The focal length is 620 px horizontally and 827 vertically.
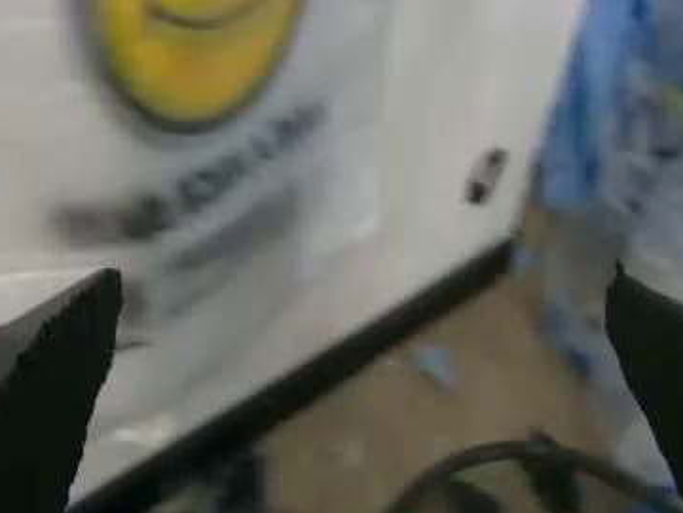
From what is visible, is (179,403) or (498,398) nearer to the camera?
(179,403)

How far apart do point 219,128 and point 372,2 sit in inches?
5.88

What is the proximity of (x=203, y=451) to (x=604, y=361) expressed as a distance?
50.0 cm

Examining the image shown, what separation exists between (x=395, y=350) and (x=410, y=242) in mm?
143

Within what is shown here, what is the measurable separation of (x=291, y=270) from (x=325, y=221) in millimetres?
42

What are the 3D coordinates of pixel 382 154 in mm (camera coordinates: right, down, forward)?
(36, -66, 545)

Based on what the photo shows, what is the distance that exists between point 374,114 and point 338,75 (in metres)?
0.061

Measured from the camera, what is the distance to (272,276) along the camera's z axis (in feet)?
1.306

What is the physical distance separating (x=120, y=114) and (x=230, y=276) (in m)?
0.100

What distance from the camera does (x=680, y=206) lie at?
74.3 cm

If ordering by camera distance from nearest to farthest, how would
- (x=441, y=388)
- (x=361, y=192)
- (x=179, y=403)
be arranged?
1. (x=179, y=403)
2. (x=361, y=192)
3. (x=441, y=388)

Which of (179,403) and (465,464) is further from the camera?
(465,464)

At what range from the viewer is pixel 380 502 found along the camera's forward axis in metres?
0.613

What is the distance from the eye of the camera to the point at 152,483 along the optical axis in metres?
0.528

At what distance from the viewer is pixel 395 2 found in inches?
17.71

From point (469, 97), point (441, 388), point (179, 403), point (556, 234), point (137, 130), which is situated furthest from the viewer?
point (556, 234)

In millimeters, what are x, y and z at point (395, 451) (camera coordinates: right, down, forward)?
(58, 156, 658)

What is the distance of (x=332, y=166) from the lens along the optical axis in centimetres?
43.5

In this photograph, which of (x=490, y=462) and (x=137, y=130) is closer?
(x=137, y=130)

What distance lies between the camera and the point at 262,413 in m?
0.595

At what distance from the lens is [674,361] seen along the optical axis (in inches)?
4.13

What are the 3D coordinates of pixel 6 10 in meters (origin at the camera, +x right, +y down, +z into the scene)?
(-0.143, -0.079, 0.259)

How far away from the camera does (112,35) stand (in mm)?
278
